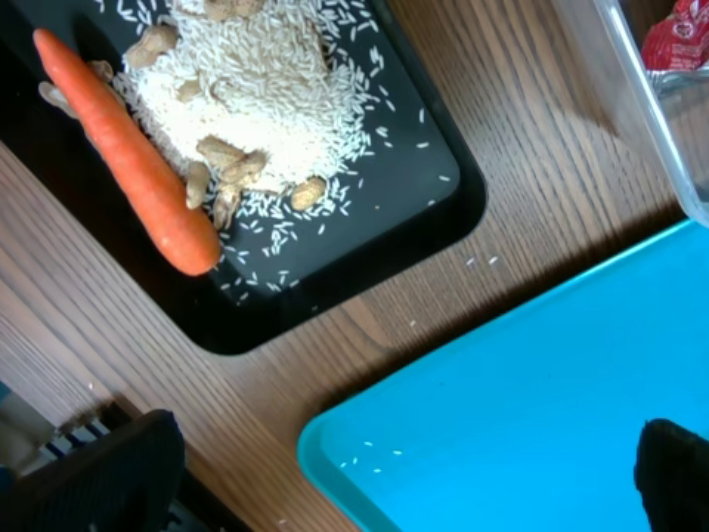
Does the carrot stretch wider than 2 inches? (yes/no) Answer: No.
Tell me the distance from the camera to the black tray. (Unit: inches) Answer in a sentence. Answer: That's 11.1 inches.
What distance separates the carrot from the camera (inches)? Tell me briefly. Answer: Somewhere near 9.6 inches.
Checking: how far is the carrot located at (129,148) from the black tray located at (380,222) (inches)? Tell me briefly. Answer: Straight line: 5.4 inches.
